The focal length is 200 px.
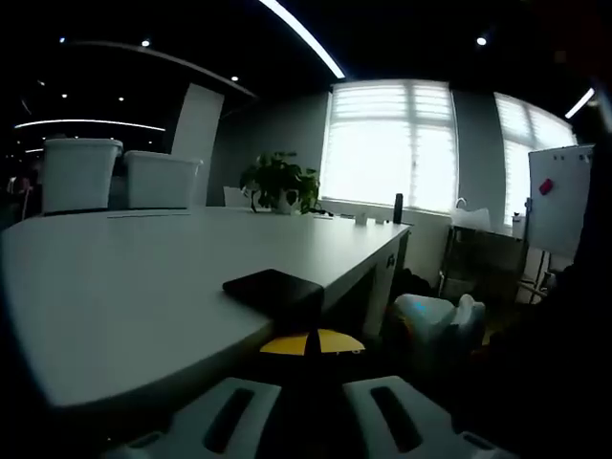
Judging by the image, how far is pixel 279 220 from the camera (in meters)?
0.649

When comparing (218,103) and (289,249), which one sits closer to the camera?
(289,249)

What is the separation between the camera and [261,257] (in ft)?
0.699

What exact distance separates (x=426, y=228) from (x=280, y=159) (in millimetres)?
1724

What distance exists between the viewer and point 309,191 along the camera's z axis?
0.961 meters

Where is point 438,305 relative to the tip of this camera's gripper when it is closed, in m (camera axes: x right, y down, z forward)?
(0.103, 0.007, 0.005)

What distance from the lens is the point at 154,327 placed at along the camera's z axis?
0.067 meters

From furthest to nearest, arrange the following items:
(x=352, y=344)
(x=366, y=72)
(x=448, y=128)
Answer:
(x=366, y=72) > (x=448, y=128) > (x=352, y=344)

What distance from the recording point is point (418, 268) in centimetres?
200.2

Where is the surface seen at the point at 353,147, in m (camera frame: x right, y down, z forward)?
(0.526, -1.087, 2.379)

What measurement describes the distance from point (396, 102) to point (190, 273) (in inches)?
110.93

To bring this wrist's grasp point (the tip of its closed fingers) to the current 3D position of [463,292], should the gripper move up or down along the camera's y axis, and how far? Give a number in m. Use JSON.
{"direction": "down", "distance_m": 0.521}

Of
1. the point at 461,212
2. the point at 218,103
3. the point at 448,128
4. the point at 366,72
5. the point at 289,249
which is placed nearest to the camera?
the point at 289,249

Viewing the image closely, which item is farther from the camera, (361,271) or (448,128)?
(448,128)

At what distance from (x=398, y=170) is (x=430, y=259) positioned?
3.535 ft

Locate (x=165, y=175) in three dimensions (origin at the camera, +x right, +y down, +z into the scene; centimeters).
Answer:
(-63.3, -24.9, 67.9)

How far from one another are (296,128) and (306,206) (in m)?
2.234

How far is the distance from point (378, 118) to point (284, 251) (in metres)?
2.596

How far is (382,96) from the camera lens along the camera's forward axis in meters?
2.124

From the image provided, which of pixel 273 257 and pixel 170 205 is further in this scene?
pixel 170 205

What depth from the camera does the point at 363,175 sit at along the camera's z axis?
233.2 centimetres

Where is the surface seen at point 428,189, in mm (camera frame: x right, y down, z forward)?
(1309, -483, 1955)

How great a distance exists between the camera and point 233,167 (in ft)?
11.304

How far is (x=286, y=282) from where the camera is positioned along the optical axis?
5.38 inches

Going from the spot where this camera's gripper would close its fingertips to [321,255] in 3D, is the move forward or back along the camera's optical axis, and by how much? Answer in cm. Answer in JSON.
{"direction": "forward", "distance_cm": 12.5}

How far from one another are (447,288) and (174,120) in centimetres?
400.4

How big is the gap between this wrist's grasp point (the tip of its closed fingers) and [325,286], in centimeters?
3.3
